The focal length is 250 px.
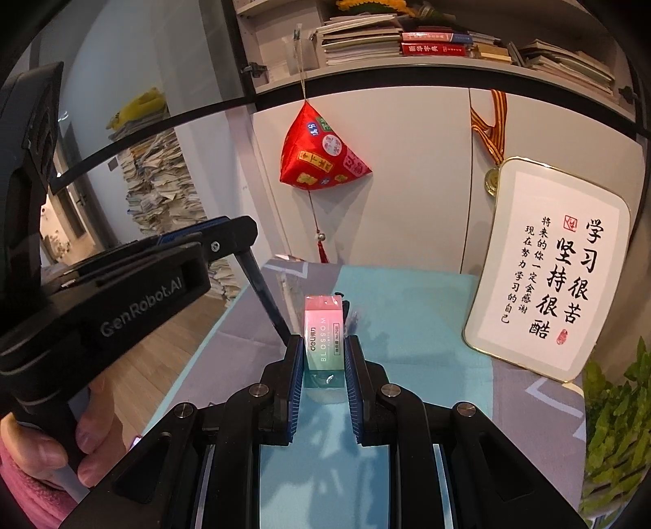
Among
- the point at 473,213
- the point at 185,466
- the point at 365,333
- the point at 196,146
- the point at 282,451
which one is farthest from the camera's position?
the point at 196,146

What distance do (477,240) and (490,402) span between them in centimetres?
42.6

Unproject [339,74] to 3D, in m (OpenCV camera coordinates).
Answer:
(0.035, -0.442, 0.412)

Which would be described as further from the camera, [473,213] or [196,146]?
[196,146]

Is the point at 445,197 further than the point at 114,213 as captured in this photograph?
No

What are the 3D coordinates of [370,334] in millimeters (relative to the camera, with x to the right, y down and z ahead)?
(64, 78, 335)

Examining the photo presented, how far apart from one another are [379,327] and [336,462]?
189mm

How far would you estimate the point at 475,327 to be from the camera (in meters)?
0.27

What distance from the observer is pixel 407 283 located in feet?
1.29

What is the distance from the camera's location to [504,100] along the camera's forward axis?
0.959ft

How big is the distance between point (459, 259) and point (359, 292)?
0.35 m

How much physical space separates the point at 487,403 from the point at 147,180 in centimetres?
140.7

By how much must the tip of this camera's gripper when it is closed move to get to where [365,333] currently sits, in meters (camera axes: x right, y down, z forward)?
(0.057, 0.040, 0.209)

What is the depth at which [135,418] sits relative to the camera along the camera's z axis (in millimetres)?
758

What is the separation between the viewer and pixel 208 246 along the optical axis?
0.359 feet

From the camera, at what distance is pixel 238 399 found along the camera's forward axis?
0.238ft

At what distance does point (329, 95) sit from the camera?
0.44 meters

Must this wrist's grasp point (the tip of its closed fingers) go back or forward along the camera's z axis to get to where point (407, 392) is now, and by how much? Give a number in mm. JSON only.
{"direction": "back", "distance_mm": 51}

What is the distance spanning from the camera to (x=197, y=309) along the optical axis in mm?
1266

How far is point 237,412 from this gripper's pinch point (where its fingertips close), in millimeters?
69

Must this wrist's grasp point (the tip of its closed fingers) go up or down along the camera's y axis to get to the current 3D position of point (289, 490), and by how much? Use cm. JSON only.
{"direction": "down", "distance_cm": 18.5}

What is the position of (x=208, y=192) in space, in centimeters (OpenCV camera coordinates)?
(-35.1, -26.0, 67.6)

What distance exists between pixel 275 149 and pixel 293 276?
35.0cm

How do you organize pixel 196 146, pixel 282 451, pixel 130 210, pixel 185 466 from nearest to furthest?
pixel 185 466
pixel 282 451
pixel 196 146
pixel 130 210

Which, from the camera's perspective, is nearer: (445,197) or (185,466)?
(185,466)

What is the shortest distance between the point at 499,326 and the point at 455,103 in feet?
1.36

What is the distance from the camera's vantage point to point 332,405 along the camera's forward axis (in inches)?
10.48
